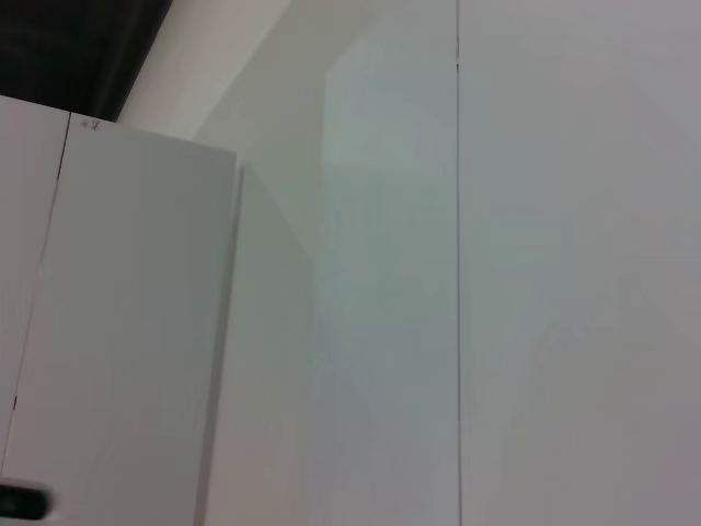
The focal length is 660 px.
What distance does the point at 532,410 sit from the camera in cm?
60.2

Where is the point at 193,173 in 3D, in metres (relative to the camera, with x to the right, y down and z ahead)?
(-0.348, -0.194, 1.406)

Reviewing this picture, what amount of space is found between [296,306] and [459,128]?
43.1 centimetres

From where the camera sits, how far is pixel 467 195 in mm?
741

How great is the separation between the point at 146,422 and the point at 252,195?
48.2 cm

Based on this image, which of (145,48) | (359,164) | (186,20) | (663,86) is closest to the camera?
(663,86)

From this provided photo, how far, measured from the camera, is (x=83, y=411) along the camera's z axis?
1.211 m

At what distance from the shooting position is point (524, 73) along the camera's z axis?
69.5 centimetres

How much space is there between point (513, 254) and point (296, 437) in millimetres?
489

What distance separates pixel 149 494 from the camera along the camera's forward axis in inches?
47.81

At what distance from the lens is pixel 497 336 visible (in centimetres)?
65.9

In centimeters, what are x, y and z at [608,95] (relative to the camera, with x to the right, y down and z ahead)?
(22.2, -15.0, 59.1)

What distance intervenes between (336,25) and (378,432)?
2.302 feet

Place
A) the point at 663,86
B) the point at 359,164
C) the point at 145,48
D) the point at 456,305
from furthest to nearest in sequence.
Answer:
the point at 145,48
the point at 359,164
the point at 456,305
the point at 663,86

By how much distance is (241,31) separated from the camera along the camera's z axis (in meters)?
1.635

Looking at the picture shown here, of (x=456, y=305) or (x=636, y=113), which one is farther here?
(x=456, y=305)

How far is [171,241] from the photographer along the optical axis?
135.1cm

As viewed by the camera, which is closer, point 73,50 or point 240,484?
point 240,484

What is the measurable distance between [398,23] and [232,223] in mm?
619

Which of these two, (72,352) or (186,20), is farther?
(186,20)

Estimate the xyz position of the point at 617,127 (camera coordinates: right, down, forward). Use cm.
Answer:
(22.4, -11.9, 57.6)

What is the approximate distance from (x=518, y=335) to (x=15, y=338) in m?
0.955

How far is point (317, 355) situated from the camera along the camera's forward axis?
0.980 m
